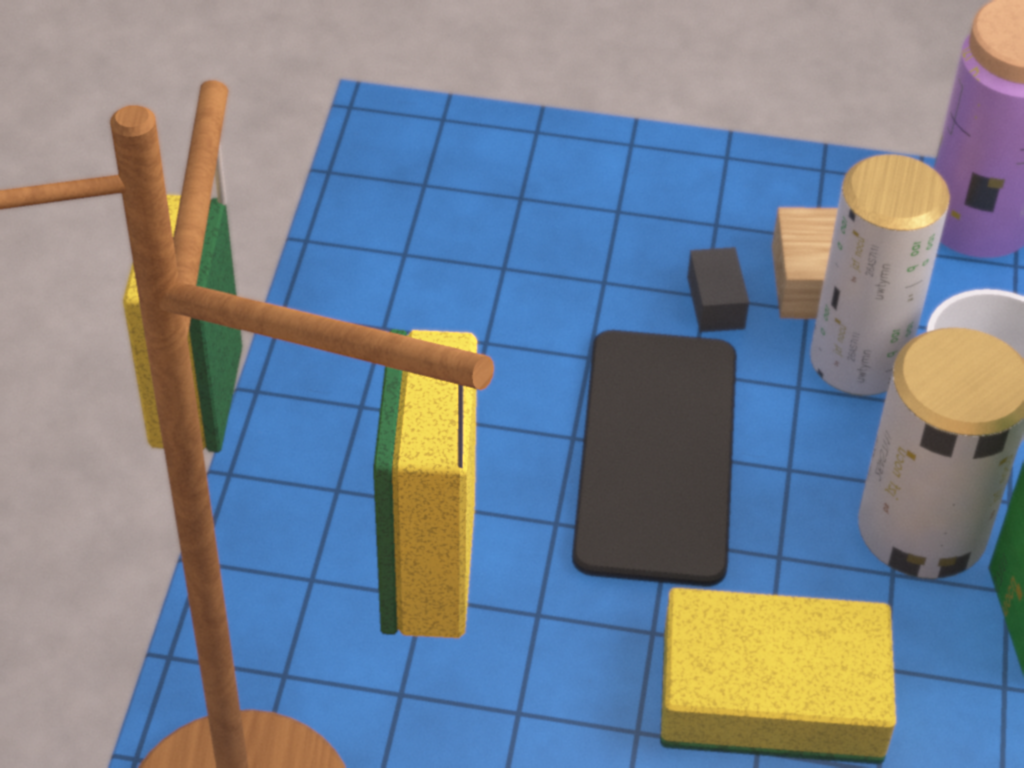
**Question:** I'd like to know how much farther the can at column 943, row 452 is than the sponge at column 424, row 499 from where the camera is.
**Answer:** 31 centimetres

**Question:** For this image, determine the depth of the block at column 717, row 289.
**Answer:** 116 centimetres

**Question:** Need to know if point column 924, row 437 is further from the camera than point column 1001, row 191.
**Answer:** No

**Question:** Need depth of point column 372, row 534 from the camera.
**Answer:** 108 centimetres

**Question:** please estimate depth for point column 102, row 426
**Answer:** 228 centimetres

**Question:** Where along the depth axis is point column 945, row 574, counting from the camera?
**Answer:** 106 centimetres

